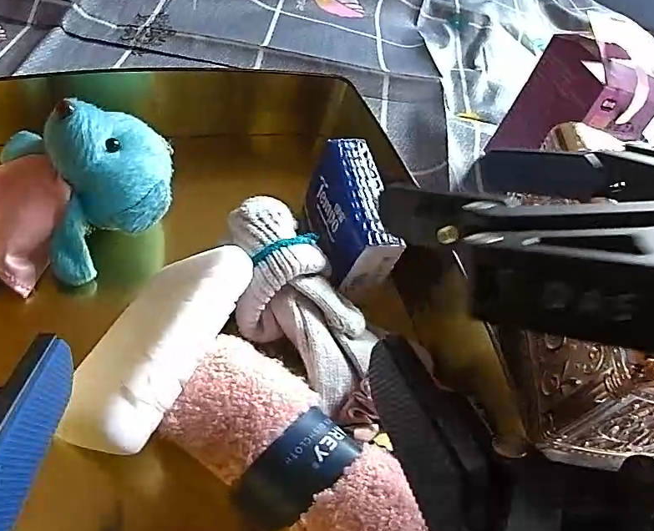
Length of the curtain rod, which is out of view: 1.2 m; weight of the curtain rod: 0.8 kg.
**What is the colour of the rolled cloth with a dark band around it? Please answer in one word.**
Pink

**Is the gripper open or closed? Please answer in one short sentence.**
The gripper is open.

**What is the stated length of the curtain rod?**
1.2 m

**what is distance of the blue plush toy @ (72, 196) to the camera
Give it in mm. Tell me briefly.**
Its depth is about 225 millimeters.

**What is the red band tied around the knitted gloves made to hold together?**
The band is teal, not red.

